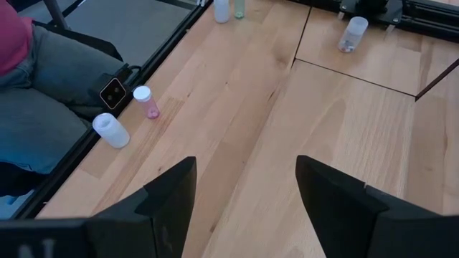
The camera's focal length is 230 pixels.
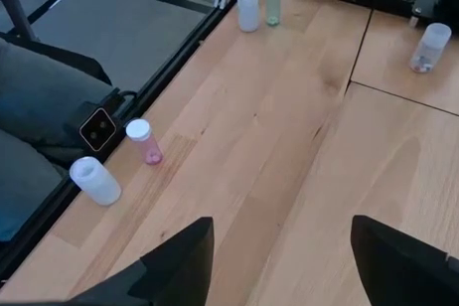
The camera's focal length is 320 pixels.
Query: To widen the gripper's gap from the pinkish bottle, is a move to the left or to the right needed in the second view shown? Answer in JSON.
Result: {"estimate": "right"}
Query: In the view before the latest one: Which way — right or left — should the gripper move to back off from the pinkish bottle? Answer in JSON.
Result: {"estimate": "right"}
